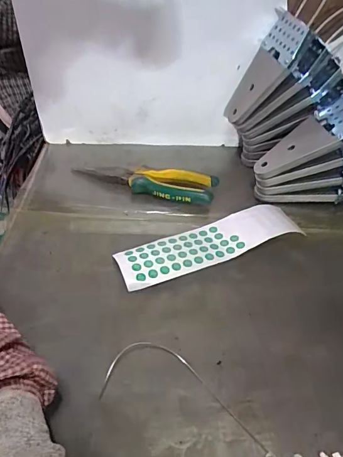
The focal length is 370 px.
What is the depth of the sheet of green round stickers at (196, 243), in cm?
41.1
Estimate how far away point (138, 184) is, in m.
0.47
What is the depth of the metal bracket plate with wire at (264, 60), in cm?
45.7
